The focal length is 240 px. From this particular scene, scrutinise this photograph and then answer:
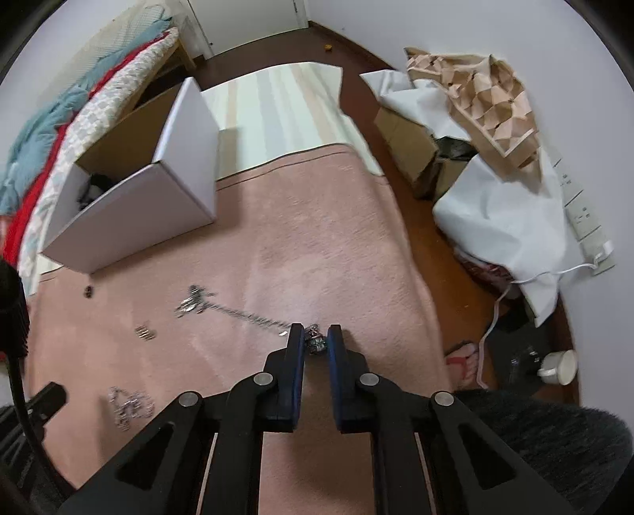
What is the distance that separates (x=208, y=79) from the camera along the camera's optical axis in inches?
45.53

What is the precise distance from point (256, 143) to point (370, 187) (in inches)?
4.23

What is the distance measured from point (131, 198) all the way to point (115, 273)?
0.10m

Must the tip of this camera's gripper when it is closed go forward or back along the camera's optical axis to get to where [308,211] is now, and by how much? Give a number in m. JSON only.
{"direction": "forward", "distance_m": 0.028}

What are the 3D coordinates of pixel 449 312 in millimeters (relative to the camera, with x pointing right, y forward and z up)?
(328, 527, -105)

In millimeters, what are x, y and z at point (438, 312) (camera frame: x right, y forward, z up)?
(298, 533, -105)

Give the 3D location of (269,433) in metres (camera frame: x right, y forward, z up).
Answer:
(-0.026, 0.116, -0.094)

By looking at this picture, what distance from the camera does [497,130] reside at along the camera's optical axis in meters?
0.36

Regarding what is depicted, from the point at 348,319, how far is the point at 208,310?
0.287 feet

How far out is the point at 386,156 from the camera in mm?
702

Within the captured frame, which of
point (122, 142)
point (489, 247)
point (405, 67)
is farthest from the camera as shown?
point (405, 67)

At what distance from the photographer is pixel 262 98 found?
0.22 m

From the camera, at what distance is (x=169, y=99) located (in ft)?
0.50

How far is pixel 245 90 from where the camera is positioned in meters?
0.23

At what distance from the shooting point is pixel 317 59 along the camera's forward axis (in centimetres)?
102.9

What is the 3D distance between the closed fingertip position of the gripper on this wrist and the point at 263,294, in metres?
0.04

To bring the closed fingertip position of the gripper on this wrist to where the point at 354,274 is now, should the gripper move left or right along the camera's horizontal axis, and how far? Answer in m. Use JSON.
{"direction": "right", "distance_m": 0.022}

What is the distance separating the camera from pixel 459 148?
45.7cm

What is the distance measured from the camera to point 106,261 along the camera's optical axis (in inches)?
6.53

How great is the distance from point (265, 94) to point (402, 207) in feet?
1.69

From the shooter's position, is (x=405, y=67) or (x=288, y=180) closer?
(x=288, y=180)

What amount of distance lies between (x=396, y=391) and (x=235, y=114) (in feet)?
0.89

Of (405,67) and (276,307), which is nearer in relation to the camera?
(276,307)

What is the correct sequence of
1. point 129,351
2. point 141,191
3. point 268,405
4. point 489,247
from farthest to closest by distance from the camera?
point 489,247 > point 129,351 > point 141,191 > point 268,405

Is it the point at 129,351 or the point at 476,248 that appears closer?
the point at 129,351

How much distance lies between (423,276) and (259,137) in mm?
511

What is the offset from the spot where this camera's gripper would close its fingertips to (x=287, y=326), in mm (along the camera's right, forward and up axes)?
(-16, 6, 4)
